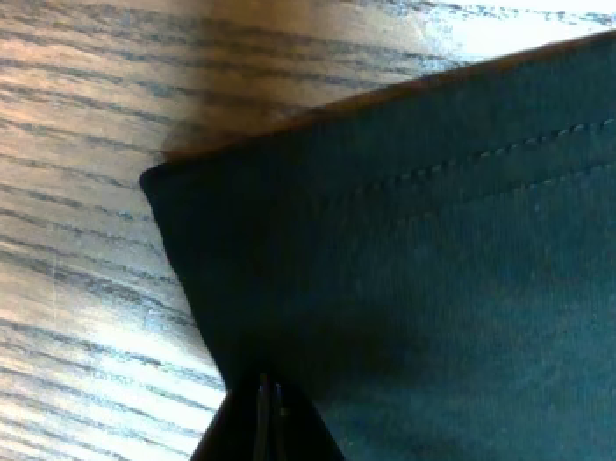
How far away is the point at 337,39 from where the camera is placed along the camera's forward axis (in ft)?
0.271

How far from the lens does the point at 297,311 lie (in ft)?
0.319

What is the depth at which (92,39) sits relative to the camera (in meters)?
0.083

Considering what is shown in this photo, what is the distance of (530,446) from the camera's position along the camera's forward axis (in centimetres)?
10.5

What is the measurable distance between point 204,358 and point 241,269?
1.9cm

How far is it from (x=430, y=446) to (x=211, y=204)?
0.058 m

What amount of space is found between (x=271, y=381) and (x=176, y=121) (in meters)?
0.044

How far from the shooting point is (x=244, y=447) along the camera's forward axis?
7.0 cm

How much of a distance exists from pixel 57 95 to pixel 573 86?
0.256 ft

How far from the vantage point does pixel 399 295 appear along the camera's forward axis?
0.096 meters

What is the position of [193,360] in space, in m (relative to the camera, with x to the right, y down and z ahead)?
(-0.020, 0.023, 0.102)

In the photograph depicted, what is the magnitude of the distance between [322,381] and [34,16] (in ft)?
0.248

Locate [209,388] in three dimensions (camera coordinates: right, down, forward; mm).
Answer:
(-18, 28, 103)

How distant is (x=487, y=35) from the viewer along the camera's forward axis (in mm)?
82

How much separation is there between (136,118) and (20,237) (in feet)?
0.099

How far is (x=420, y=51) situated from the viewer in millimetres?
83

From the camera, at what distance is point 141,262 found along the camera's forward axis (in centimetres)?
9.6

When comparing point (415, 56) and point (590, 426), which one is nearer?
point (415, 56)

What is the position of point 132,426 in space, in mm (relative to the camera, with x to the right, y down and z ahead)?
(-33, 37, 107)
